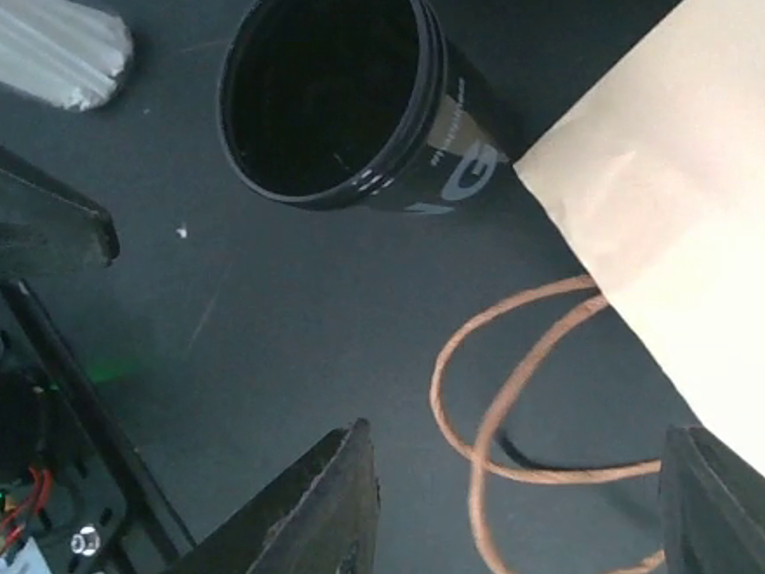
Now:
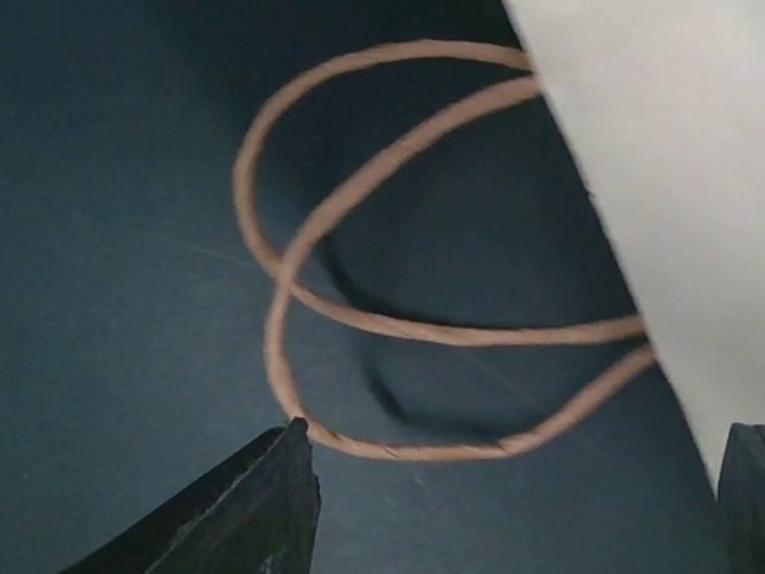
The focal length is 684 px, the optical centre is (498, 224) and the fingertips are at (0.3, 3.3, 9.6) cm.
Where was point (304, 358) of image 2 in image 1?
[498, 515]
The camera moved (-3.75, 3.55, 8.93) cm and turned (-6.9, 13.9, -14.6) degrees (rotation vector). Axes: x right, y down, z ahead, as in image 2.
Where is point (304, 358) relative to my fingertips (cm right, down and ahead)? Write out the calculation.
In image 1: (498, 515)
Lens distortion: small
Corrected for the turn = (498, 515) rotated by (6.9, -13.9, 14.6) degrees = (270, 402)
Parallax in y = 402 − 358 = 44 px
Pixels from centre = 402 − 224 = 178 px
Depth = (focal length × move down − pixels from centre × move ahead) / parallax = (684 × 3.55 − 178 × 8.93) / 44 = (2428.2 − 1589.54) / 44 = 838.66 / 44 = 19.1 cm
Right of the camera = (x − centre x) × depth / focal length = (304 − 498) × 19.1 / 684 = -5.4 cm
Down from the camera = (y − centre y) × depth / focal length = (358 − 224) × 19.1 / 684 = 3.7 cm
From the fingertips = (right, down, depth) − fingertips = (-5.4, 3.7, 19.1) − (0.3, 3.3, 9.6) = (-5.7, 0.4, 9.5) cm
If I closed now, would that point be between the fingertips? no
